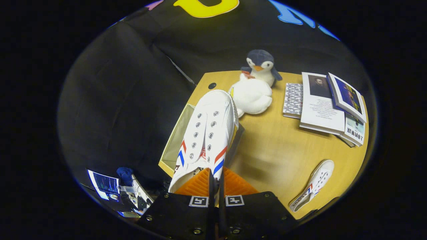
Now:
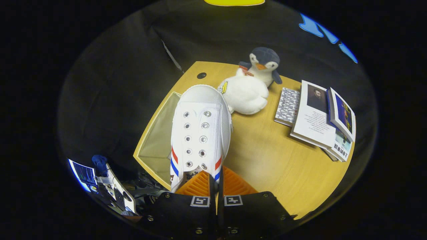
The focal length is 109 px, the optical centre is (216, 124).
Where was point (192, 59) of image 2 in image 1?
[201, 72]
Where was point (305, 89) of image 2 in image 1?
[306, 80]
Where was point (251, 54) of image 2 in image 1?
[247, 59]
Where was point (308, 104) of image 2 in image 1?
[311, 93]
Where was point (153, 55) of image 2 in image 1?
[163, 72]
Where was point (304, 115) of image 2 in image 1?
[309, 104]
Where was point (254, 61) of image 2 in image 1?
[251, 64]
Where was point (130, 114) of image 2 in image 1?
[152, 128]
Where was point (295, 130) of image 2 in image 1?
[302, 121]
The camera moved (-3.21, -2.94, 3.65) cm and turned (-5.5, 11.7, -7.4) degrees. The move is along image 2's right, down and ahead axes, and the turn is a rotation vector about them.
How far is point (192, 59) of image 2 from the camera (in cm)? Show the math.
Same point in image 1: (201, 72)
Lens distortion: too large to triangulate
Estimated depth ~ 70.1 cm
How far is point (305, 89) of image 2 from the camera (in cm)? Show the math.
Same point in image 1: (306, 80)
Lens distortion: too large to triangulate
Estimated depth ~ 29.8 cm
